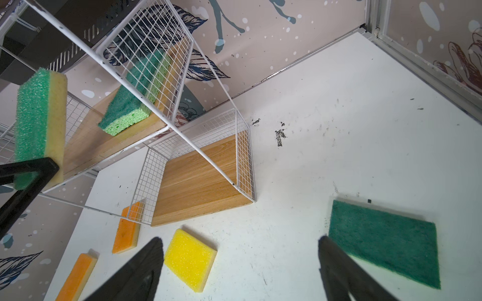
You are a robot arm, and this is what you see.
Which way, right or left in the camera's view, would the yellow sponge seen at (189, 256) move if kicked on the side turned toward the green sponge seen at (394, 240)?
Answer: left
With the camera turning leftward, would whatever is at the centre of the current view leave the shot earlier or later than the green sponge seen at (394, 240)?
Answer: later
